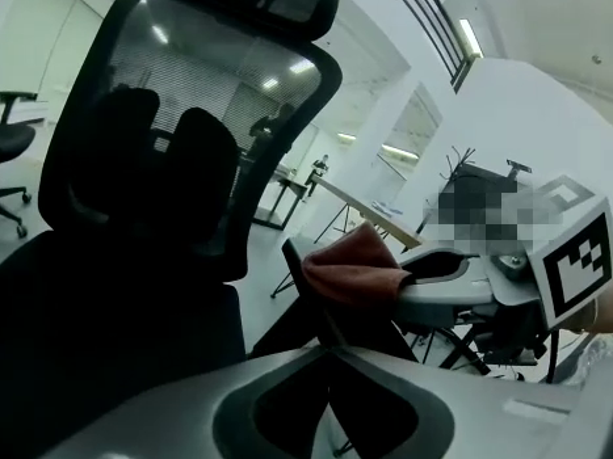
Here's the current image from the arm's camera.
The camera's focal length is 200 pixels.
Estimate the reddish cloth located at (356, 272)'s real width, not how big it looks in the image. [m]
~0.065 m

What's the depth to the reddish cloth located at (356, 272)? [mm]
~149 mm

